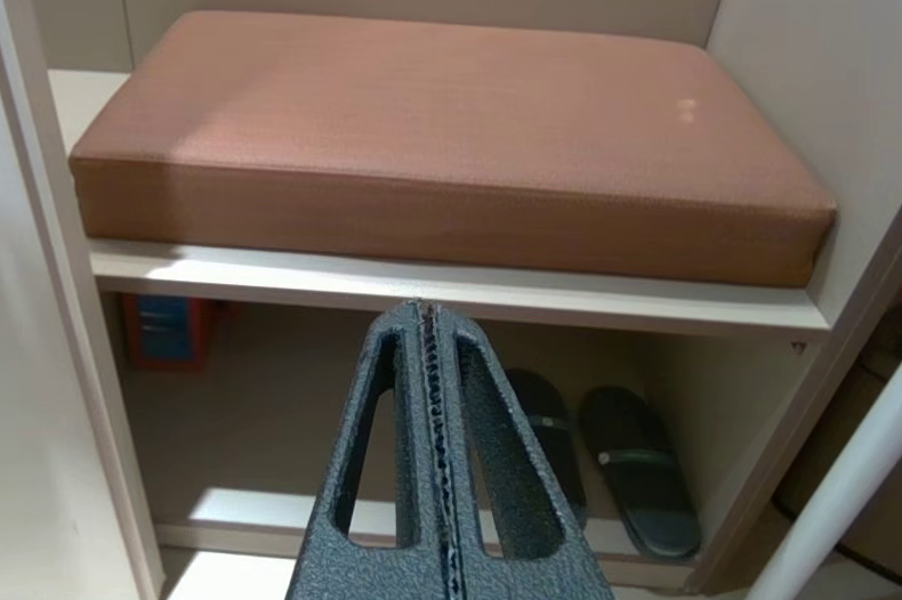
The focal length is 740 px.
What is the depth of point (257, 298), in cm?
68.9
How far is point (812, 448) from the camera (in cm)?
91.2
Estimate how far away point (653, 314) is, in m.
0.670
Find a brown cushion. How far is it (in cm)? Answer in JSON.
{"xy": [315, 134], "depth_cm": 70.4}
